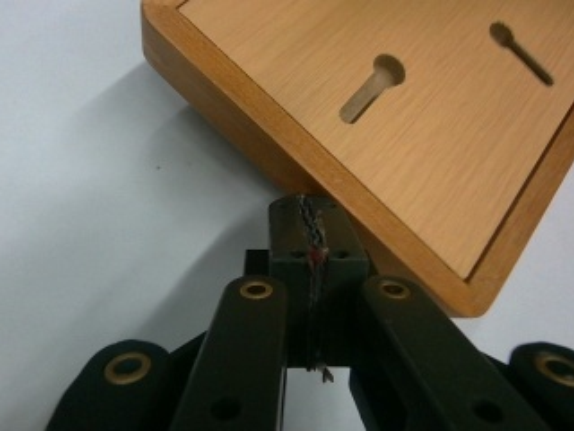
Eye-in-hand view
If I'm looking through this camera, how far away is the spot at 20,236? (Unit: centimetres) about 10.8 cm
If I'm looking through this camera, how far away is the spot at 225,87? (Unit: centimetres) about 10.0 cm
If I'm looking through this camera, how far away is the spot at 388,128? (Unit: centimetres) about 11.5 cm
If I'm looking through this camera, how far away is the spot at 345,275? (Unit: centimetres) about 7.2 cm
